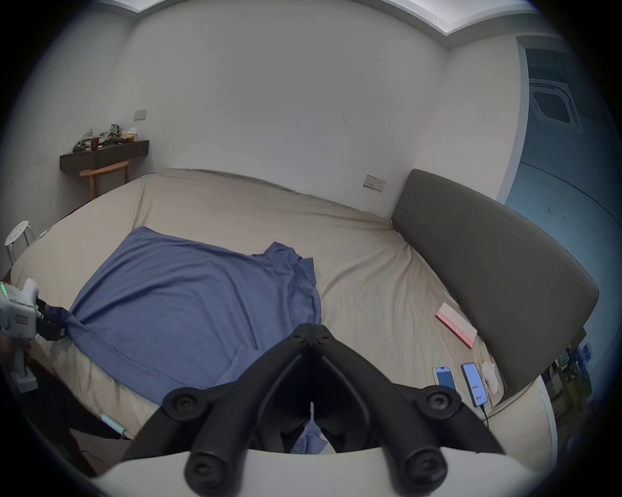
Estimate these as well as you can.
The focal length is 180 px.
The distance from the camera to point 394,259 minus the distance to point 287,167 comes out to -43.1 cm.
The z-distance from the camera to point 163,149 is 110.9 cm.
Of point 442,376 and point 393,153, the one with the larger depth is point 393,153.
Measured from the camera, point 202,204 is 78.4 cm away.
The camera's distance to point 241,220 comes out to 75.3 cm.
